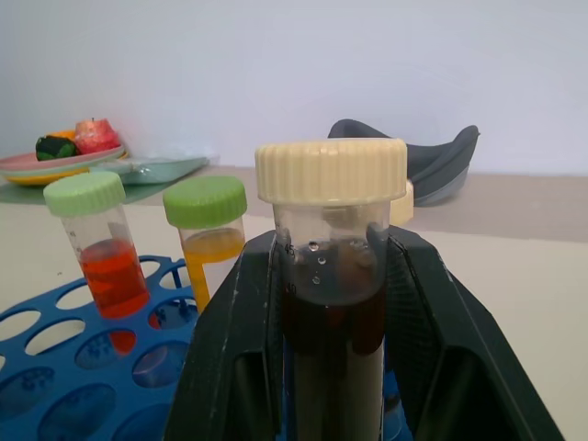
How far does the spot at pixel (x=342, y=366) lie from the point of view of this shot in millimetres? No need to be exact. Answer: About 77mm.
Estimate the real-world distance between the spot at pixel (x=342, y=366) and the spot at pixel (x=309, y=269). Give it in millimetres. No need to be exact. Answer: About 22mm.
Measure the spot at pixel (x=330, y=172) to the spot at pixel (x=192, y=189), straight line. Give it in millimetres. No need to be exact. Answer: About 90mm.
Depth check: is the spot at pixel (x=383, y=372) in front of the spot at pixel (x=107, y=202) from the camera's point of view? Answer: Yes.
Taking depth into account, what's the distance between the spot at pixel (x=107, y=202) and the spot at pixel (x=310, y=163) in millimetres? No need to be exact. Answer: About 131mm.
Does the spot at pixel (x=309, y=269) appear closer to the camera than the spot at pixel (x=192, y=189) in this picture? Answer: Yes.
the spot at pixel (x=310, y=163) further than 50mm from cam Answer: Yes.
